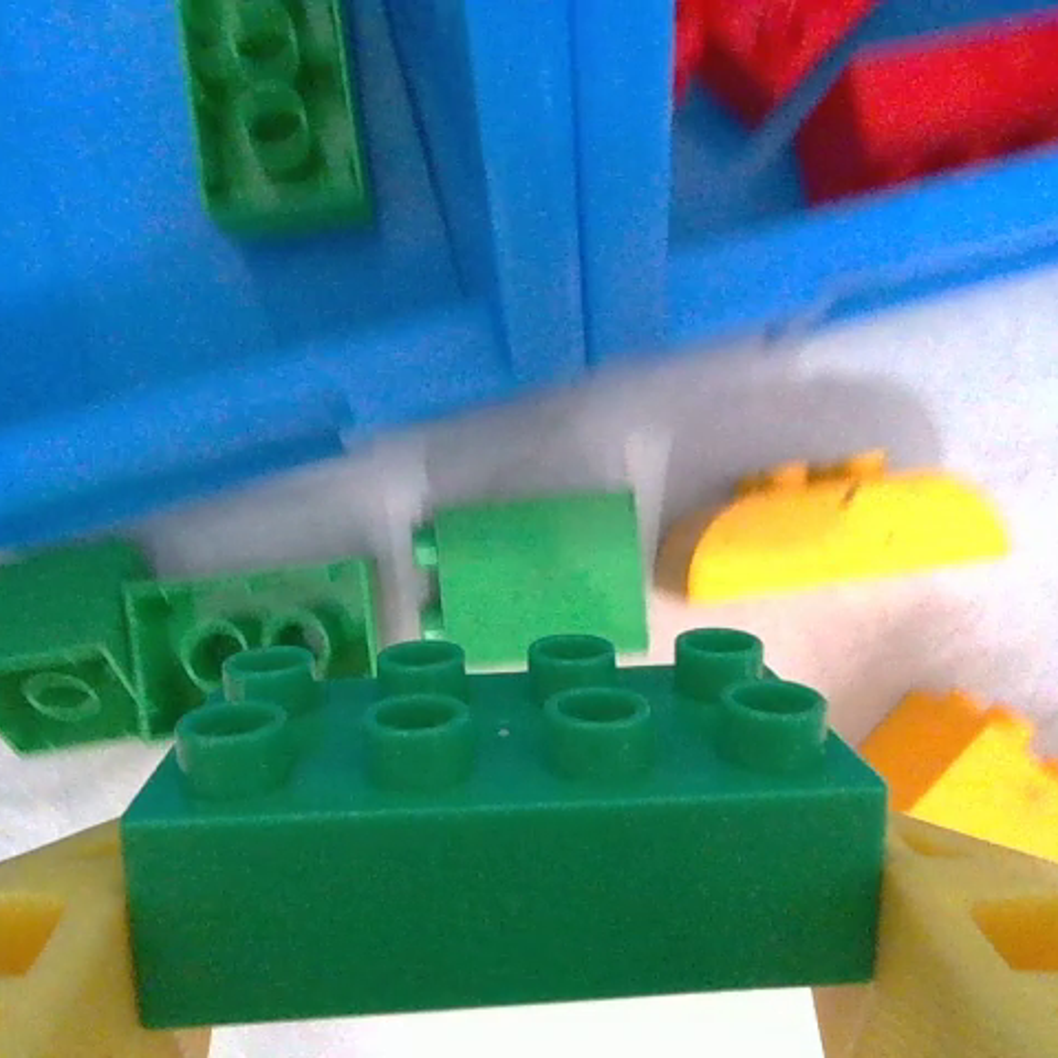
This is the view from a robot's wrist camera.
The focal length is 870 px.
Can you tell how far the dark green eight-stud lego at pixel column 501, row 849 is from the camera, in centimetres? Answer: From where the picture was taken, the dark green eight-stud lego at pixel column 501, row 849 is about 7.2 centimetres away.
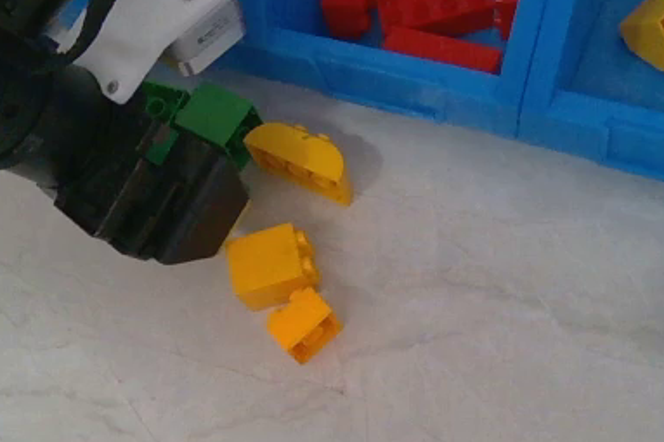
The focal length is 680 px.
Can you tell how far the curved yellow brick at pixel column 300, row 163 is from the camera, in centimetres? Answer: From where the picture was taken, the curved yellow brick at pixel column 300, row 163 is about 37.4 centimetres away.
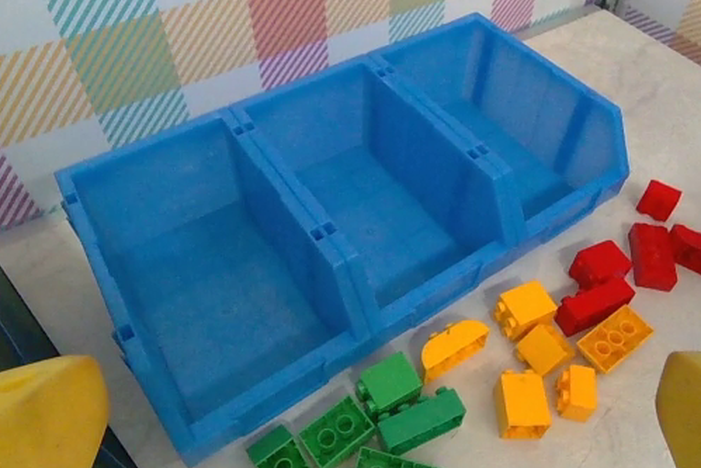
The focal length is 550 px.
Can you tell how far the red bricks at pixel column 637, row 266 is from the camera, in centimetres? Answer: From where the picture was taken, the red bricks at pixel column 637, row 266 is about 51.8 centimetres away.
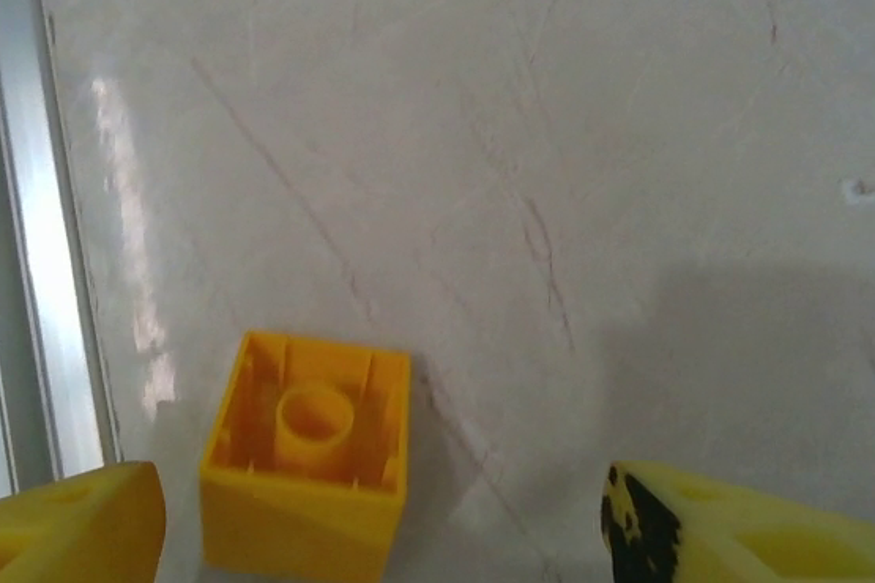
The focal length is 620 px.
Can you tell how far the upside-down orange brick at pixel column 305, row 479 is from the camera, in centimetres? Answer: From where the picture was taken, the upside-down orange brick at pixel column 305, row 479 is about 10.4 centimetres away.
